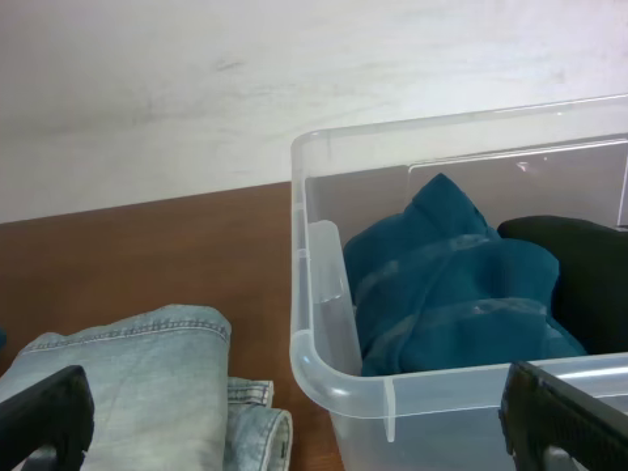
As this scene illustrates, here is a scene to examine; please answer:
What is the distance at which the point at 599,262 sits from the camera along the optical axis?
28.5cm

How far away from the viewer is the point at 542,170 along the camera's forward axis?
378 mm

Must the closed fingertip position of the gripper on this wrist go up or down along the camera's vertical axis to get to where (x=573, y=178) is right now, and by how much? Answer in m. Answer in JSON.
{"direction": "up", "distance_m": 0.085}

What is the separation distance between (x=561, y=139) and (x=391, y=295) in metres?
0.214

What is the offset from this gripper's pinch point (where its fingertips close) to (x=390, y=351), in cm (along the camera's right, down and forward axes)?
(4.8, 3.4, 15.4)

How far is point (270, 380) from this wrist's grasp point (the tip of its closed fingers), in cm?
23.3

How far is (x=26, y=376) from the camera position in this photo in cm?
28.6

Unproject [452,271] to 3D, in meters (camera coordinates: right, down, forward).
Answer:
(0.091, 0.024, 0.283)

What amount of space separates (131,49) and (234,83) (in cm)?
13.2

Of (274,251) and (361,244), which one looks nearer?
(361,244)

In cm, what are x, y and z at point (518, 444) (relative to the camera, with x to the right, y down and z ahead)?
(4.3, 4.4, 9.1)

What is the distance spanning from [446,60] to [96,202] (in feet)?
1.723

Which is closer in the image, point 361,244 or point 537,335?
point 537,335

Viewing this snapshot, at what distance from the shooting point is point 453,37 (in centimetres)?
55.1

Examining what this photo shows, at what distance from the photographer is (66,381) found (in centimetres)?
8.4

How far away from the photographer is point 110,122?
0.555 m

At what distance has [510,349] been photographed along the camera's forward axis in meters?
0.229

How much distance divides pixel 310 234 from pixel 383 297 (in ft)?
0.311

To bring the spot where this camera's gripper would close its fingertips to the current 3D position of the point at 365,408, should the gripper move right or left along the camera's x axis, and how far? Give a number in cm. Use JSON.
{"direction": "right", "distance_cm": 2.0}

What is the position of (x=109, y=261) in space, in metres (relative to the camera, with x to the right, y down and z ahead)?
(-0.238, 0.030, 0.486)

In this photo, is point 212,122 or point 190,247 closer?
point 190,247

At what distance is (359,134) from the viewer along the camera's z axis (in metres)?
0.345

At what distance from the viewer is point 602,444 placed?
6.7 cm

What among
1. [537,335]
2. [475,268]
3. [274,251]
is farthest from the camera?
[274,251]

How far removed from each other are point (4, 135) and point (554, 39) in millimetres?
740

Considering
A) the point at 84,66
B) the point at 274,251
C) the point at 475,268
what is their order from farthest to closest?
the point at 84,66 > the point at 274,251 > the point at 475,268

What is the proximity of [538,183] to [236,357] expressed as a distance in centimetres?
30.3
